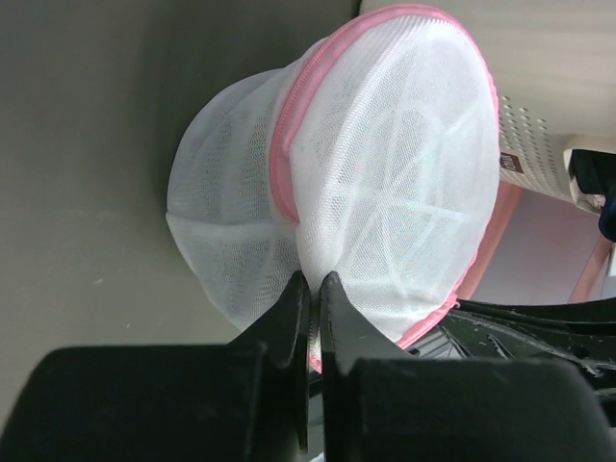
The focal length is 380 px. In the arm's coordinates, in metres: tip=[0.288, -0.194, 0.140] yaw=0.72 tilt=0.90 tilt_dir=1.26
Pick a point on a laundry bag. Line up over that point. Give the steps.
Laundry bag: at (347, 161)
Where the gripper would land: (182, 210)
Offset right in the image ~ 0.011 m
Offset up in the image ~ 0.046 m
Image right, in the arm's axes = (cos(yaw), sin(yaw)) = (cos(0.72), sin(0.72)) = (0.752, 0.659)
Image up, in the arm's axes = (-sin(yaw), cos(yaw)) = (-0.659, 0.752)
Move = offset right * image right + offset up * image up = 0.011 * (0.752, 0.659) + 0.046 * (-0.659, 0.752) = (-0.022, 0.042) m
New position = tip + move = (0.288, -0.194) + (-0.022, 0.042) = (0.266, -0.152) m
Distance to move = sqrt((-0.022)**2 + 0.042**2) = 0.047 m
Lined up already (within 0.02 m)? 0.047 >= 0.02, so no
